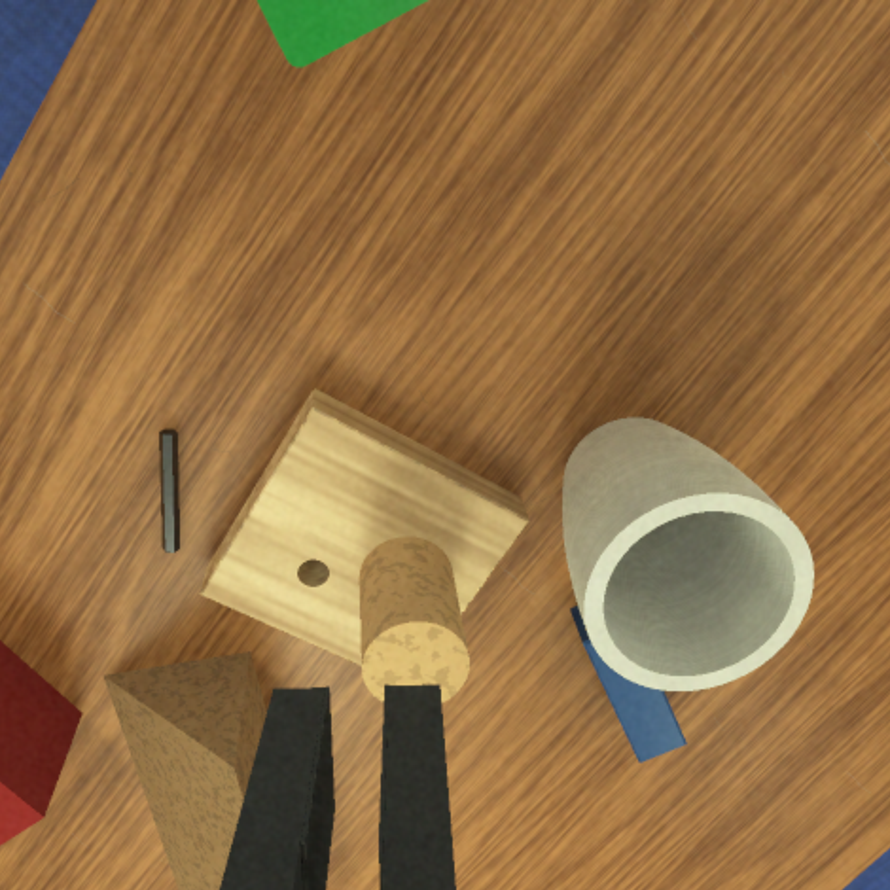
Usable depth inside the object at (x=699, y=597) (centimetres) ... 5.8
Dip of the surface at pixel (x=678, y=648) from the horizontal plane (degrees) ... 88
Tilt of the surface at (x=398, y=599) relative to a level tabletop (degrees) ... 90
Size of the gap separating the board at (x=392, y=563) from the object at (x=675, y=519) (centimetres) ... 0.9
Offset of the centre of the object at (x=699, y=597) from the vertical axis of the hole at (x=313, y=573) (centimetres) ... 9.3
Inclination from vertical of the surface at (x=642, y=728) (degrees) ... 90
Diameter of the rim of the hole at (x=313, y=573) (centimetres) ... 0.9
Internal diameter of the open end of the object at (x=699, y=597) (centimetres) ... 4.5
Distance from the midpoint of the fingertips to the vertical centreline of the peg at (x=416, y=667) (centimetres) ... 4.7
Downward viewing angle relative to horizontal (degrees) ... 65
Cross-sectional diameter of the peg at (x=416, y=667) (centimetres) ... 2.6
